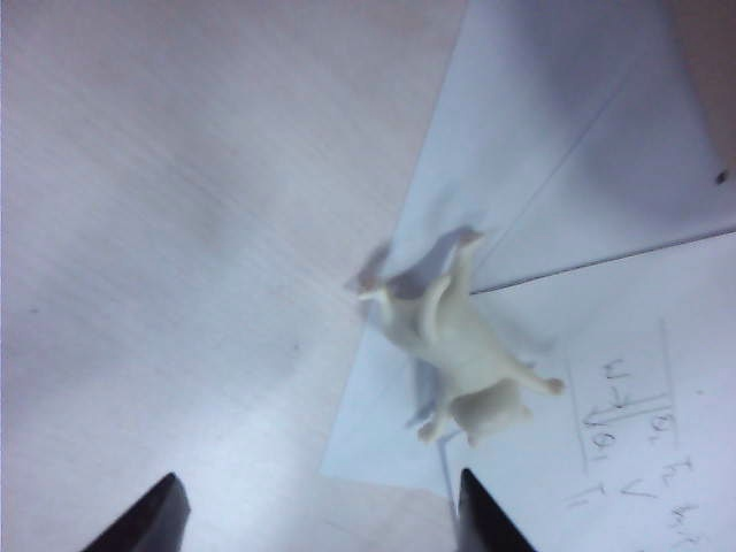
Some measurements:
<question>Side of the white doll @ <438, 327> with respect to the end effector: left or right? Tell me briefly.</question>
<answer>The side of the gripper that the white doll @ <438, 327> is on is the right.</answer>
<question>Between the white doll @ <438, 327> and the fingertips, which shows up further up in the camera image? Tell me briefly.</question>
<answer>In the camera image, the white doll @ <438, 327> appears further up.</answer>
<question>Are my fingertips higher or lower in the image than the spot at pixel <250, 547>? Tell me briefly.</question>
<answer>In the image, the fingertips appear higher than the spot at pixel <250, 547>.</answer>
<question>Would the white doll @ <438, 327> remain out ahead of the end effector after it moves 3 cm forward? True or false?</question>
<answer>true</answer>
